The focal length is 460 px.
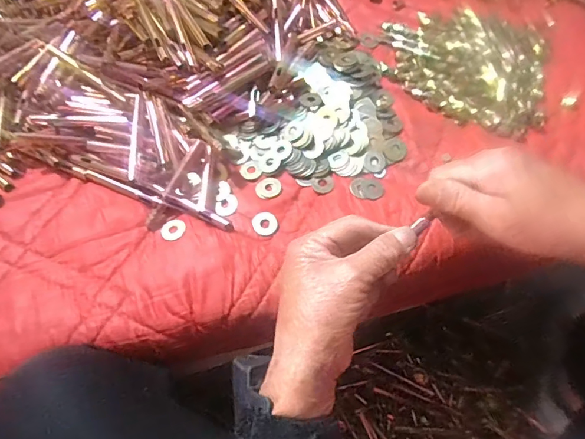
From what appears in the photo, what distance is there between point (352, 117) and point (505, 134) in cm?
14.6

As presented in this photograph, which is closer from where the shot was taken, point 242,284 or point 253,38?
point 242,284

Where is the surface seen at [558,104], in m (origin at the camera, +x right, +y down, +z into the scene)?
(0.267, -0.116, 0.459)

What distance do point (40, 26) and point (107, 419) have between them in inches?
14.71

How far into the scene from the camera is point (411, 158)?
0.433 m

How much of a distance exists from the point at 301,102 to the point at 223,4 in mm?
133

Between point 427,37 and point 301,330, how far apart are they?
1.227 ft

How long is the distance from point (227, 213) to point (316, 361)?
0.182 metres

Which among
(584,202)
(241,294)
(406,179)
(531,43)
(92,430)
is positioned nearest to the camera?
(584,202)

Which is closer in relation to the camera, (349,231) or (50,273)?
(349,231)

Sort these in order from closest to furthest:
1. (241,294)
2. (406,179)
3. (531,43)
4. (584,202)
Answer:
(584,202), (241,294), (406,179), (531,43)

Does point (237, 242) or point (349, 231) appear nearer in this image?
point (349, 231)

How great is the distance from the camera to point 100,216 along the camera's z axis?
0.416 m

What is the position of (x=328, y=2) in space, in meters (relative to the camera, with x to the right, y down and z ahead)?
(0.040, -0.244, 0.517)

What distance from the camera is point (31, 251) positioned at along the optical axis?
1.328ft

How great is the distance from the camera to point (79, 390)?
325 mm

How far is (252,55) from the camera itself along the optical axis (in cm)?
45.5

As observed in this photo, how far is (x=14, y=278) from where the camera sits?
391 millimetres

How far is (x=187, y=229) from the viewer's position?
40.6cm

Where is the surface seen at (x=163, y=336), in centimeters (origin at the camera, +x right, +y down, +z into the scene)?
(-10.5, 9.5, 37.2)

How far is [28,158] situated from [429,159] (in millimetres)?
387

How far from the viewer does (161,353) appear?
0.371m

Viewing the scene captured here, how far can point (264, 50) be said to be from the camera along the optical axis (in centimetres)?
45.7
